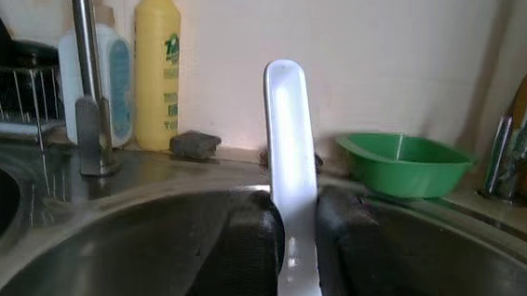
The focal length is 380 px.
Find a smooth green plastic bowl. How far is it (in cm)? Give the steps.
Location: (385, 167)
Endpoints: (350, 157), (461, 176)
Span in pixels = √((461 - 350)² + (176 - 157)²) = 113 px
Real span ≈ 11.3 cm
Depth = focal length · real span / span in pixels = 380 · 11.3 / 113 = 38.0 cm
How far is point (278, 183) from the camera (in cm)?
10.4
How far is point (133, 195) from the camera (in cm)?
34.5
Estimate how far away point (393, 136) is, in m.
0.466
